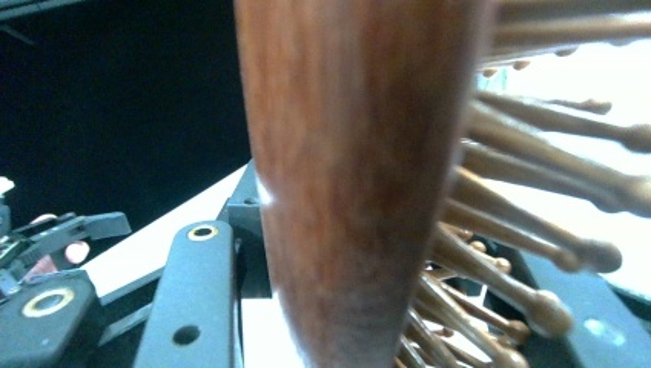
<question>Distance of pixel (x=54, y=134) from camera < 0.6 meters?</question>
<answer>No.</answer>
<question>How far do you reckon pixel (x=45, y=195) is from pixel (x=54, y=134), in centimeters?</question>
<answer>About 20.3 centimeters apart.</answer>
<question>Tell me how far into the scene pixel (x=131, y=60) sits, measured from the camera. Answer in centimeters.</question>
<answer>It's 100.8 centimeters away.</answer>
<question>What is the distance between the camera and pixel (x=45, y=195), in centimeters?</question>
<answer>It's roughly 103.5 centimeters from the lens.</answer>
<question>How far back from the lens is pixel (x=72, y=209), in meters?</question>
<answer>The camera is 1.088 meters from pixel (x=72, y=209).</answer>
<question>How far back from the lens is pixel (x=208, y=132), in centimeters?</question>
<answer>Estimated at 121.1 centimeters.</answer>
